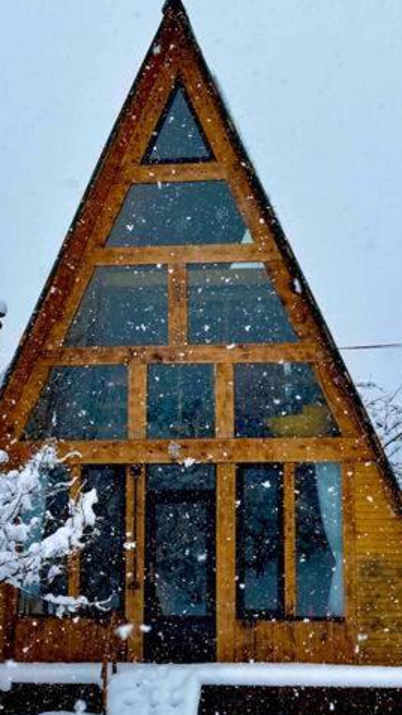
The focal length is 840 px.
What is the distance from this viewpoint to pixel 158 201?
418 inches

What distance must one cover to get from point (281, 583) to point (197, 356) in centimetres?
285

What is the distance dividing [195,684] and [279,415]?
3.15 meters

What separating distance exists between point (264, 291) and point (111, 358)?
2067 millimetres

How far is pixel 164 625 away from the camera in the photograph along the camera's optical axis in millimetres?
9873

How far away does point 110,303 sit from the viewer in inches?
414

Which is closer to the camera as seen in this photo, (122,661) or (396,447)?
(122,661)

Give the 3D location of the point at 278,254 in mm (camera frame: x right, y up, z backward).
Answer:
(948, 1272, -10276)

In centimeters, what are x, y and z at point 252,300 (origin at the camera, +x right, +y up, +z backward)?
(64, 71, -1035)

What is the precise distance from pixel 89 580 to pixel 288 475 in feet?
8.83

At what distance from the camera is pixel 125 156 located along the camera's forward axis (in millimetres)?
10630

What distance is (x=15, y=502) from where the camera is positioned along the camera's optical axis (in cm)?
783

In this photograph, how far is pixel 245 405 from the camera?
33.5ft

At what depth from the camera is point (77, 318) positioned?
10536mm

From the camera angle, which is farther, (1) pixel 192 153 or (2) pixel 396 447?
(2) pixel 396 447

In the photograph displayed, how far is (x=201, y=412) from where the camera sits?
1023cm

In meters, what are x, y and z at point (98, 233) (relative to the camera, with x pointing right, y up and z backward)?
(-1.30, 1.58, -10.56)

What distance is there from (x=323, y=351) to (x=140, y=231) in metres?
2.77

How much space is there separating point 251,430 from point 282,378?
74 centimetres

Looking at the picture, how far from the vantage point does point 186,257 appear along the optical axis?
10.4 meters
